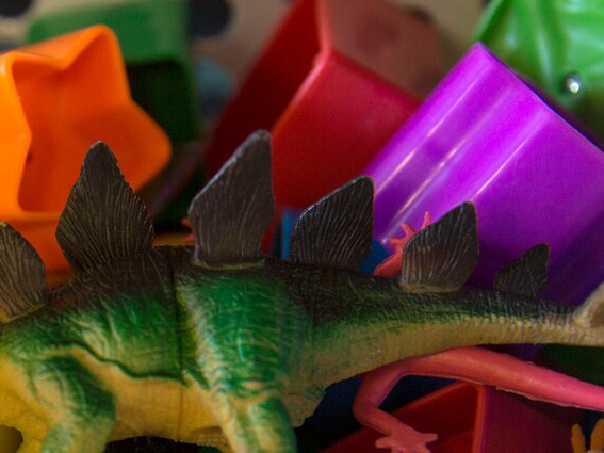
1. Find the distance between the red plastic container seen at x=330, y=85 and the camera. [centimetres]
32.1 cm
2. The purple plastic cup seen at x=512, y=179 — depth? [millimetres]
291 mm
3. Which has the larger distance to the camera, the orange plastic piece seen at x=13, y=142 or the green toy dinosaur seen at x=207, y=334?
the orange plastic piece
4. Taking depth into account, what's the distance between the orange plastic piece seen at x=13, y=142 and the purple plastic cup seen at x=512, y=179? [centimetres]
10.0 cm
